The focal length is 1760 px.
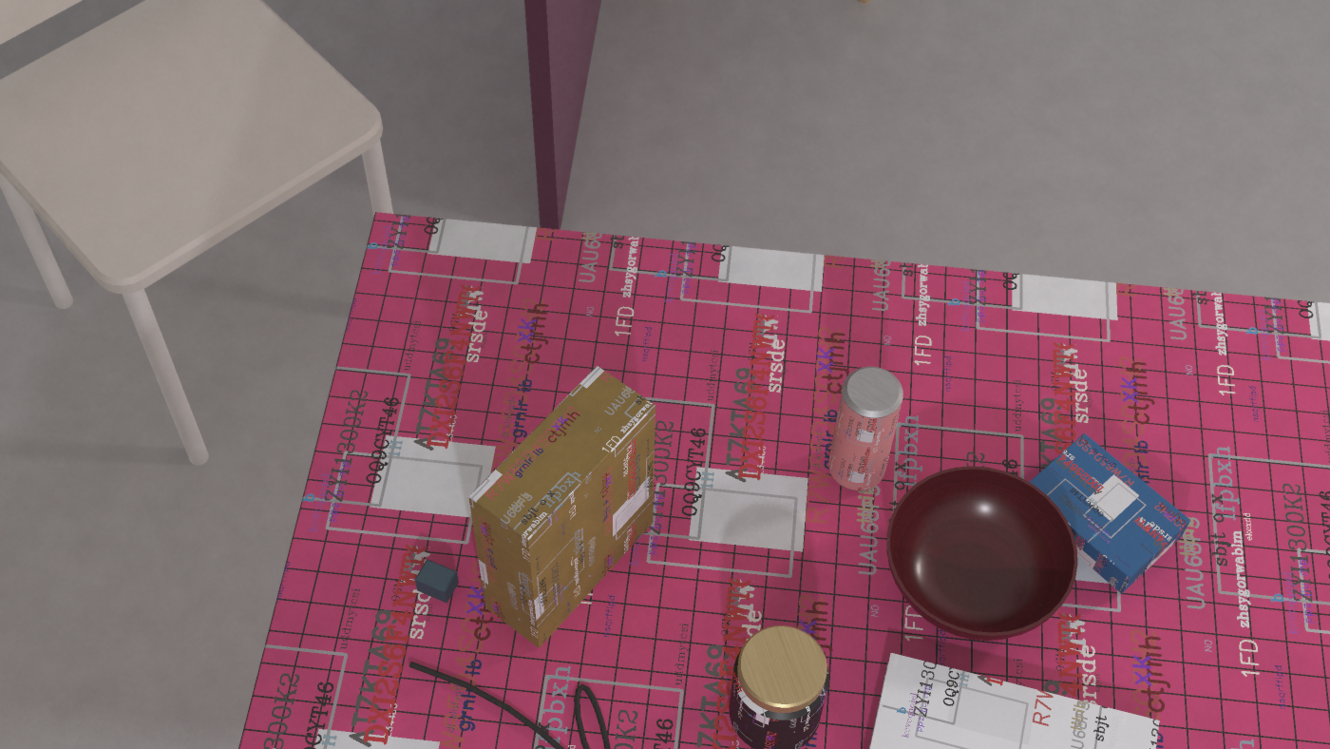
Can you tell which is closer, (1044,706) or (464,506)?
(1044,706)

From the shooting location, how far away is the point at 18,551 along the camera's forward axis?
99.44 inches

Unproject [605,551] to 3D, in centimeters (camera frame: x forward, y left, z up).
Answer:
(152.8, 5.2, -15.4)

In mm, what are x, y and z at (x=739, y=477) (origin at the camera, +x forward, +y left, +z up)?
(1623, -69, -95)

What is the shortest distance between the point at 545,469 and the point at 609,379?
0.098 meters

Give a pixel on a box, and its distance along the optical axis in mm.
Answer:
(565, 505), 1384 mm

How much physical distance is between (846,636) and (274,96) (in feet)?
4.157

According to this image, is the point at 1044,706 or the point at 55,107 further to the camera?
the point at 55,107

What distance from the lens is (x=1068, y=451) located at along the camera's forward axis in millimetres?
1607

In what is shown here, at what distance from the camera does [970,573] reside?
156.7 cm

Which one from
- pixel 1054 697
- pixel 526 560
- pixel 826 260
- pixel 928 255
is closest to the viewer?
pixel 526 560

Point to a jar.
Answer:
(778, 688)

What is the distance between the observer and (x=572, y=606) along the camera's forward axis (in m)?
1.536

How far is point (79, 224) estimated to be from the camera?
7.463 ft

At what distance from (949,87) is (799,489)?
5.258ft

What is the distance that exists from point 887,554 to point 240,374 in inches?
57.51

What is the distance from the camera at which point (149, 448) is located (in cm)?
262.5

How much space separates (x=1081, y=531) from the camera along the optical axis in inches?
61.43

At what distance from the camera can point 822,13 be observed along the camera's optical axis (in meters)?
3.147
